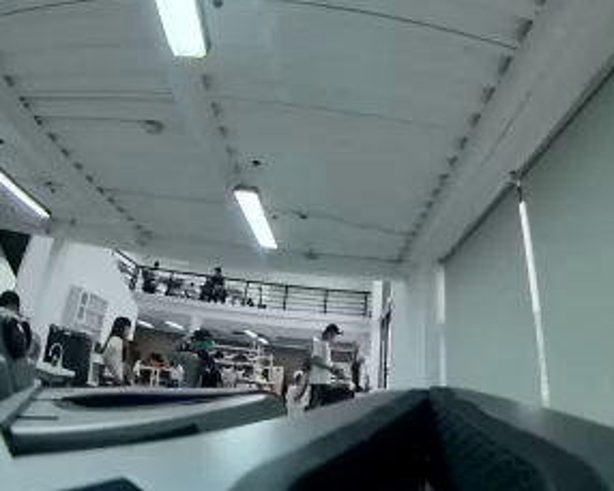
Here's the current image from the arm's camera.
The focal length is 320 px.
The image puts pixel <355, 166> at a depth of 256 cm.
In camera coordinates, pixel <600, 95> has a depth of 98 cm.
The range from the camera to pixel <147, 110> is 238 cm.
For pixel <262, 243> versus pixel <155, 65>, closer to the camera is pixel <155, 65>.
In camera coordinates, pixel <159, 333> has a depth of 565 cm.
